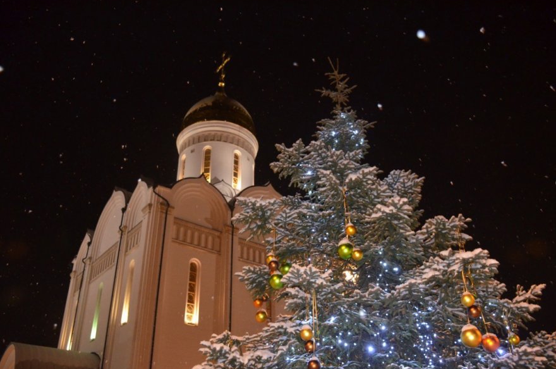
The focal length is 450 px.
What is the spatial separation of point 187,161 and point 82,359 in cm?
902

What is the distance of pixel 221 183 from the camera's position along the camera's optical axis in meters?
18.5

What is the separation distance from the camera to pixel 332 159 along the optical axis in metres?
6.62

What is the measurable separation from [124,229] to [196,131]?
245 inches

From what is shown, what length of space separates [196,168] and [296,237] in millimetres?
13107

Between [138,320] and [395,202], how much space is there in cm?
960

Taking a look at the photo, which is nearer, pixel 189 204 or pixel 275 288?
pixel 275 288

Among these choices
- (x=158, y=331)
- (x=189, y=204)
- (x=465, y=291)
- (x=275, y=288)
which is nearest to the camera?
(x=465, y=291)

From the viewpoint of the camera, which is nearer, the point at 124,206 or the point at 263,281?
the point at 263,281

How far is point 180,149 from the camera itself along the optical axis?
20.8 metres

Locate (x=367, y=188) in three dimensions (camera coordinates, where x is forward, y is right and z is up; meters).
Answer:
(6.15, 1.23, -0.06)

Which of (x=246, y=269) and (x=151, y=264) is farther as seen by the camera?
(x=151, y=264)

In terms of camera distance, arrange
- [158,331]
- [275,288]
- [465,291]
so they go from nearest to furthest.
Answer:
[465,291], [275,288], [158,331]

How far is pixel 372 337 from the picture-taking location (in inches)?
227

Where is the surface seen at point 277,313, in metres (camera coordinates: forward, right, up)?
(15.33, -0.03, -4.44)

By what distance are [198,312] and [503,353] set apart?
33.3 ft

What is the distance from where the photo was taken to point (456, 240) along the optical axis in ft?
20.5

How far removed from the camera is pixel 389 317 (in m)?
5.70

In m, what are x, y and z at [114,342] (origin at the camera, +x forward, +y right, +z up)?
(13.55, -5.01, -4.80)

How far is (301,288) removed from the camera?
5.39 m

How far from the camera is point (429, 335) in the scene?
578 cm

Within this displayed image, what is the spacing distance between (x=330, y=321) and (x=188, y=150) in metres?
15.9

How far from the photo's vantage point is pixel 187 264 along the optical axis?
47.0 feet
